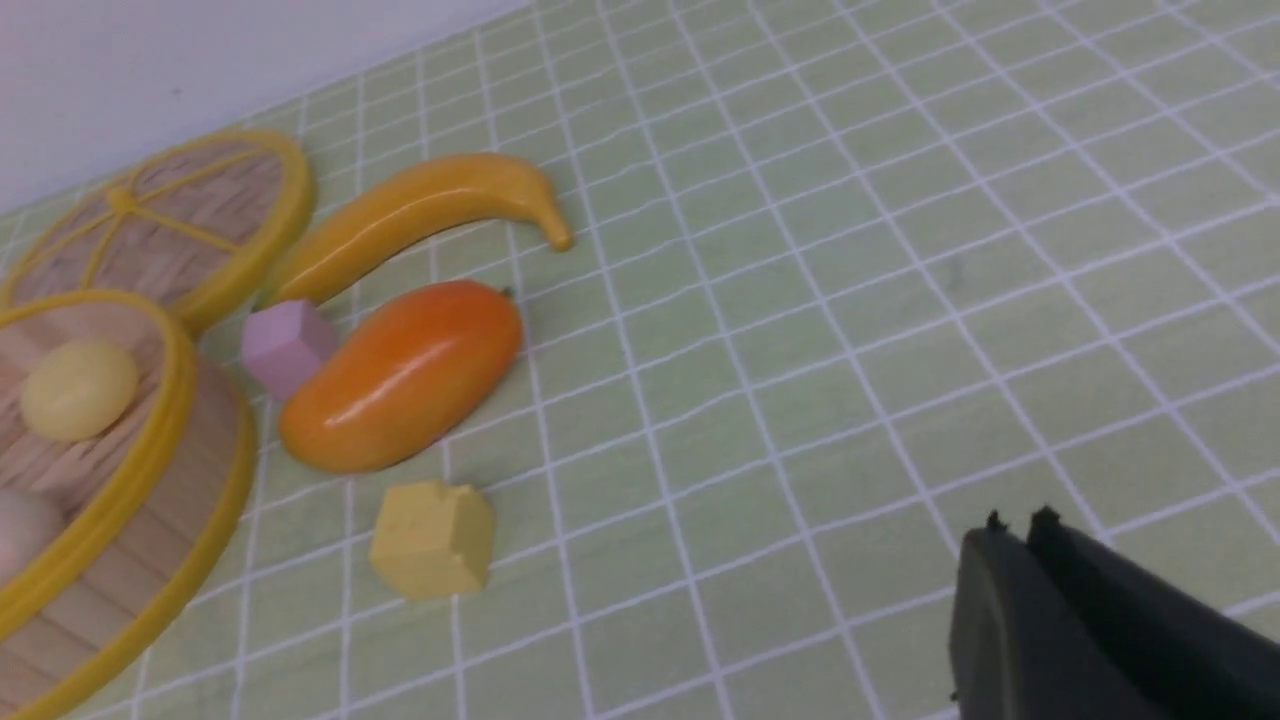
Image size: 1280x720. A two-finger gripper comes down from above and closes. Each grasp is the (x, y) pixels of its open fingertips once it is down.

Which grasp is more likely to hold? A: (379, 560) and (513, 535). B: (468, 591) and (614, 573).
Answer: A

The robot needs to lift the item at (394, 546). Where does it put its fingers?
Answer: [[360, 575], [531, 523]]

